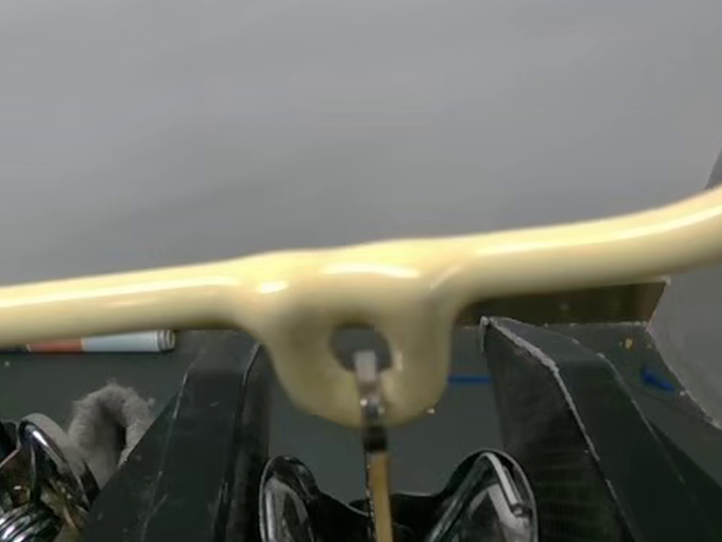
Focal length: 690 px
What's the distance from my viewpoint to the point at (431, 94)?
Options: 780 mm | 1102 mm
780 mm
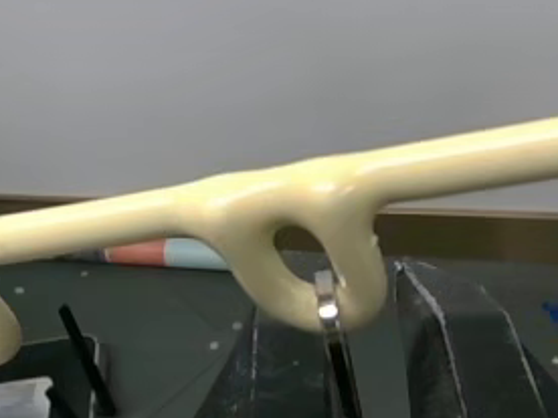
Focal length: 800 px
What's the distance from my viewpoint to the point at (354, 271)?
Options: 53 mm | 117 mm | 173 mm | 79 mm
79 mm
